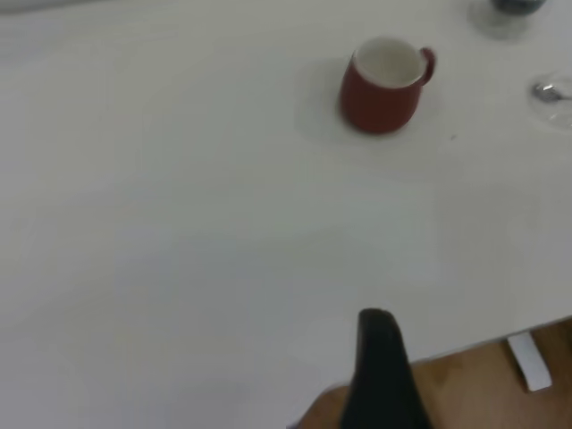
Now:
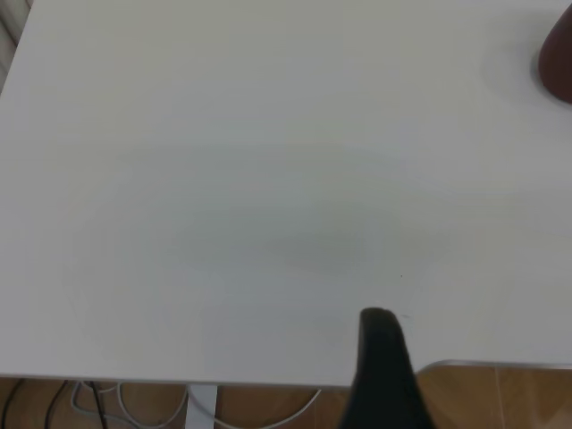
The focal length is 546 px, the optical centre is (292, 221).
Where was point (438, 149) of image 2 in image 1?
[279, 198]
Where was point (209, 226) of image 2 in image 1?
[86, 327]
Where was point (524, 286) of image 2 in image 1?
[376, 300]
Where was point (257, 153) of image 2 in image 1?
[116, 243]
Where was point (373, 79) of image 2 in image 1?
[207, 148]
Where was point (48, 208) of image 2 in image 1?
out of view
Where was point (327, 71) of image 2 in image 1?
[163, 148]
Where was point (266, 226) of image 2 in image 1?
[142, 311]
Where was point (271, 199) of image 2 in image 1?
[140, 284]
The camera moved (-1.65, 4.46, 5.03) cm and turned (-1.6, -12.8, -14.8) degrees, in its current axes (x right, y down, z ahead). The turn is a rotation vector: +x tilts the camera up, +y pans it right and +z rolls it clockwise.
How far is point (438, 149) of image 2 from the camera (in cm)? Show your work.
Same point in image 1: (279, 198)
Lens distortion: small
Corrected for the turn = (279, 198) rotated by (1.6, 12.8, 14.8) degrees = (410, 196)
Shift in y = 196 - 149 = 47 px
Pixels from centre = 196 - 221 = -25 px
Depth = (focal length × move down - pixels from centre × move ahead) / shift = (546 × 4.46 - (-25) × 5.03) / 47 = (2435.16 - (-125.75)) / 47 = 2560.91 / 47 = 54.5 cm
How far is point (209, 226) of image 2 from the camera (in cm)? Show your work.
Same point in image 1: (86, 327)
Lens distortion: small
Corrected for the turn = (86, 327) rotated by (1.6, 12.8, 14.8) degrees = (199, 268)
Shift in y = 268 - 226 = 42 px
Pixels from centre = 268 - 221 = 47 px
Depth = (focal length × move down - pixels from centre × move ahead) / shift = (546 × 4.46 - 47 × 5.03) / 42 = (2435.16 - 236.41) / 42 = 2198.75 / 42 = 52.4 cm
